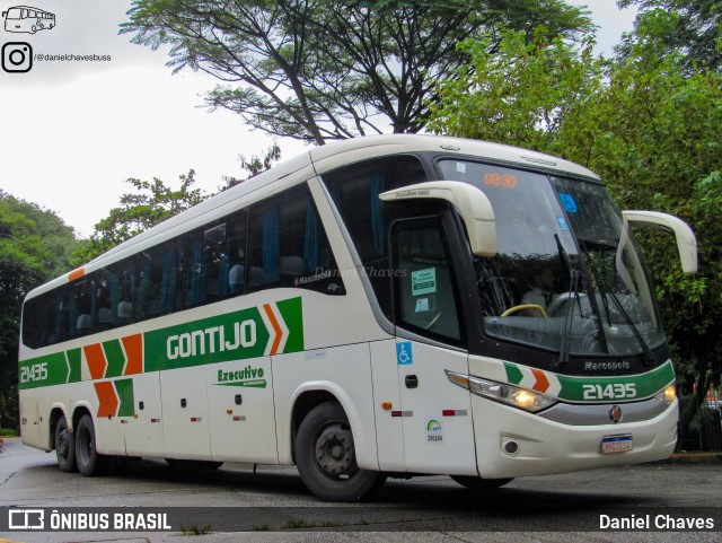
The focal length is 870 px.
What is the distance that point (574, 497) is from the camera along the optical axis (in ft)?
29.1

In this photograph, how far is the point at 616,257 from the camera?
8.02 meters

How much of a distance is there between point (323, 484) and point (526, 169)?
141 inches

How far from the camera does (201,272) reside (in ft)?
36.6

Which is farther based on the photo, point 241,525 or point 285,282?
point 285,282

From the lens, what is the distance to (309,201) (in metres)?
9.05

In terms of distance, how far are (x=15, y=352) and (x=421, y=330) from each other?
1721 inches

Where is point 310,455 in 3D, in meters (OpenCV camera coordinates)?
(-0.50, 1.85, 8.78)

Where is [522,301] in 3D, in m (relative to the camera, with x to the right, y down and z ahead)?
(1.34, 0.25, 7.23)

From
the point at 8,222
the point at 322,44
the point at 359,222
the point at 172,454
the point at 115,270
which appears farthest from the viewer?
the point at 8,222

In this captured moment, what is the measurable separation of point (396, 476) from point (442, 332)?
180 cm

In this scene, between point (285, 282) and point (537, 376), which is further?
point (285, 282)

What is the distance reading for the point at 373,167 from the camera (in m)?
8.24

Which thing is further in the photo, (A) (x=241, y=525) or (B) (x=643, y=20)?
(B) (x=643, y=20)

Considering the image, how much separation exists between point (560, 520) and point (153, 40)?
17995mm

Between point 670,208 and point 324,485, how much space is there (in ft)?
24.0

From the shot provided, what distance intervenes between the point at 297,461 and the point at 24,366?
10596 millimetres

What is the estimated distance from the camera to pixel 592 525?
22.2 ft

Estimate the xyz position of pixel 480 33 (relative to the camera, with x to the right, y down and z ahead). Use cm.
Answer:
(303, -606, 2227)

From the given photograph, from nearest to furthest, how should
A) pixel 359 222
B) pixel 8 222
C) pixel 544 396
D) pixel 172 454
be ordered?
pixel 544 396 → pixel 359 222 → pixel 172 454 → pixel 8 222

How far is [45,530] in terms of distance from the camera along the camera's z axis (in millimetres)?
7730

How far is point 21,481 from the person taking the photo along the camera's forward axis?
13594 mm

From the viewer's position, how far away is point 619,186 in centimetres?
1403
